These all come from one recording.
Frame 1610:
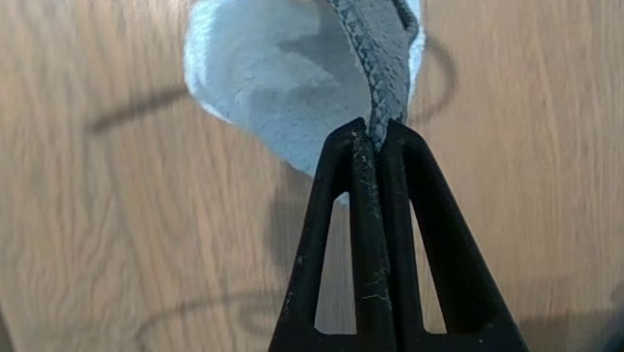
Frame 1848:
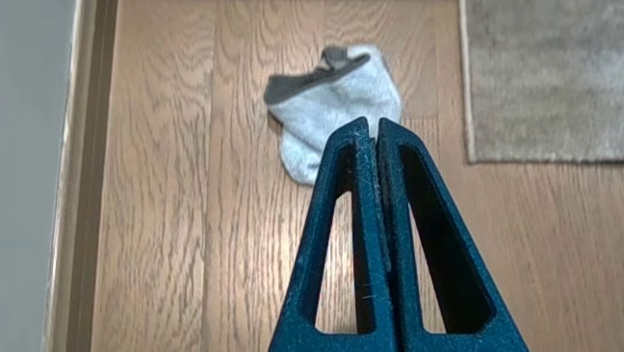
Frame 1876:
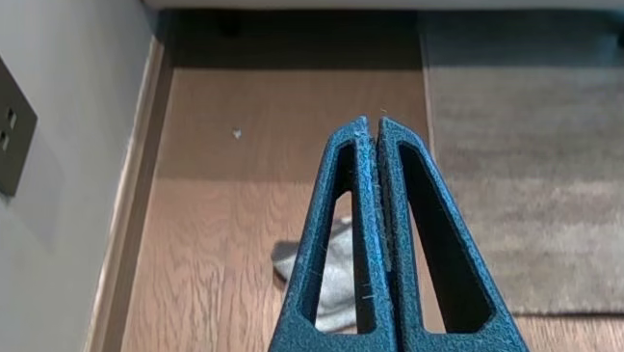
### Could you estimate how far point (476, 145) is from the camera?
904mm

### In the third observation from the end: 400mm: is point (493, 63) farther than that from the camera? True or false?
true

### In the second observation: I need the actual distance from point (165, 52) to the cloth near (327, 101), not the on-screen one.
208mm

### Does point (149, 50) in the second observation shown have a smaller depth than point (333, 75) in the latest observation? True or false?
true

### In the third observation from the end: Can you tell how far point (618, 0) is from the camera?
465mm

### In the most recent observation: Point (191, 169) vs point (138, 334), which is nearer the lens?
point (138, 334)

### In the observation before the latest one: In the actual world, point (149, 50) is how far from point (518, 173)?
434mm

